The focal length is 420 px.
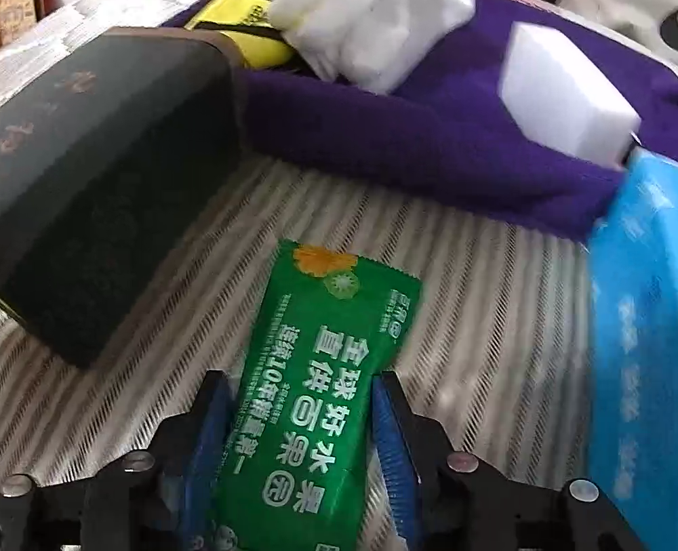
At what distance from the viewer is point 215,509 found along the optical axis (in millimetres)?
99

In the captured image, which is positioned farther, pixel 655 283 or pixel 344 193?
pixel 344 193

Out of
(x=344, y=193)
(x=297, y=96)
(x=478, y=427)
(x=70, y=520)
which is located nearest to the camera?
(x=70, y=520)

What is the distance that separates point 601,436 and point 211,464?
0.383ft

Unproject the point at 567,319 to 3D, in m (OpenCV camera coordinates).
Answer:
(0.090, 0.017, 0.145)

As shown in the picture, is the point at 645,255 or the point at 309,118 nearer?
the point at 645,255

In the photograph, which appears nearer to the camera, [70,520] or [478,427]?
[70,520]

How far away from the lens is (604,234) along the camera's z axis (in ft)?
0.464

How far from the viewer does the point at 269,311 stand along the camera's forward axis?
13.5 cm

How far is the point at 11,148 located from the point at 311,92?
0.110 meters

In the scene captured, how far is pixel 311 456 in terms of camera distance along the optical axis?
109mm

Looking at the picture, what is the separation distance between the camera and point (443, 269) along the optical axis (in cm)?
15.4

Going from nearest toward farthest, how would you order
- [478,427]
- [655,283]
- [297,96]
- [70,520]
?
1. [70,520]
2. [655,283]
3. [478,427]
4. [297,96]

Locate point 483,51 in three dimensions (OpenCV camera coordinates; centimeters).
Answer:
(10.4, -15.5, 24.9)

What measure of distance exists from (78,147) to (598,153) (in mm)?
193

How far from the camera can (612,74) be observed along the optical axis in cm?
23.4

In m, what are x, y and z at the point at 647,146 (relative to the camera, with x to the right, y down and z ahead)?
(0.197, -0.080, 0.201)

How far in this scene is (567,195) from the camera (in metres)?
0.144

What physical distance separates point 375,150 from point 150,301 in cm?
10.2

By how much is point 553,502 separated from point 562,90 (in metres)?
0.164

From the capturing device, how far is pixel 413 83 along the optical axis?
21.7 centimetres

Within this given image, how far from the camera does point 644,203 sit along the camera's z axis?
0.111 meters

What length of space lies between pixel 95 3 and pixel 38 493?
48.0 centimetres
